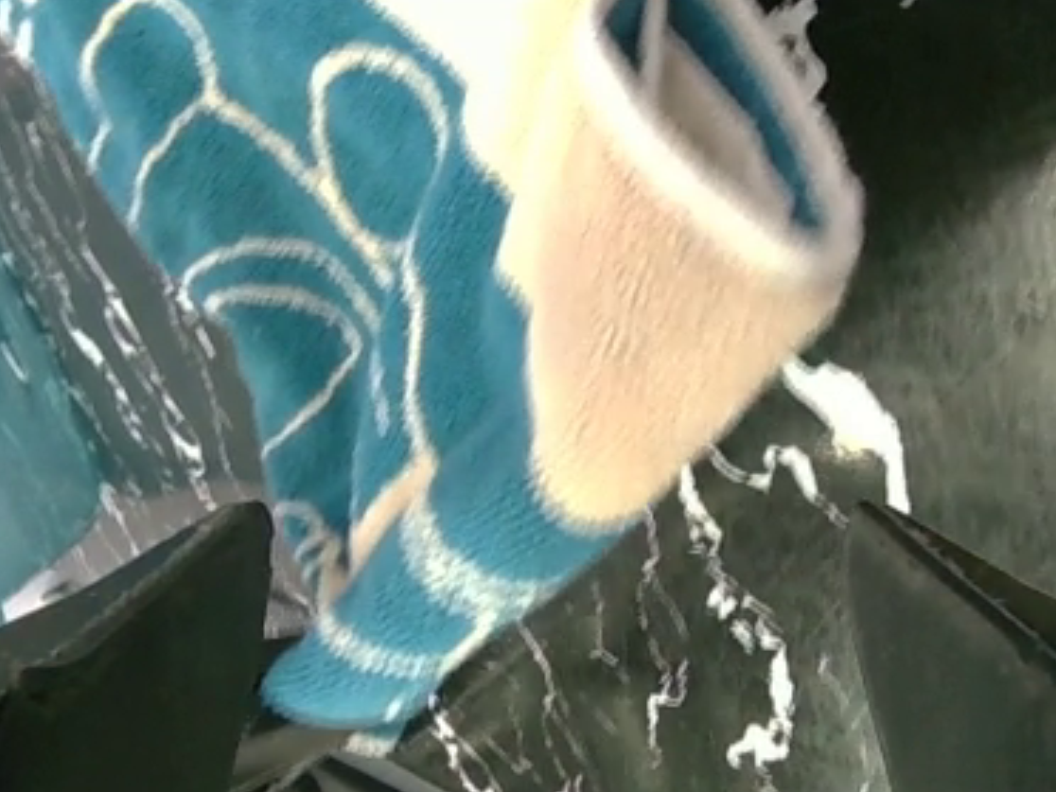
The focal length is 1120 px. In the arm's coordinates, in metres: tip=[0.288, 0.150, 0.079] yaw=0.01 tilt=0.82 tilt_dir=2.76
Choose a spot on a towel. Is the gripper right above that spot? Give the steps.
Towel: at (427, 97)
Where the gripper would land: (578, 507)
Gap right in the image: about -0.075 m
Gap up in the image: about 0.030 m
Image right, in the arm's axes = (cos(yaw), sin(yaw)) = (cos(0.01), sin(0.01)) = (1.000, 0.010)
Image up, in the arm's axes = (-sin(yaw), cos(yaw)) = (-0.010, 1.000)
Move = gap right * image right + gap up * image up = -0.075 * (1.000, 0.010) + 0.030 * (-0.010, 1.000) = (-0.075, 0.029) m
Goal = tip + move = (0.288, 0.150) + (-0.075, 0.029) = (0.213, 0.179) m
Length of the move = sqrt((-0.075)^2 + 0.029^2) = 0.080 m
Lined up (within 0.02 m)? 0.080 >= 0.02, so no
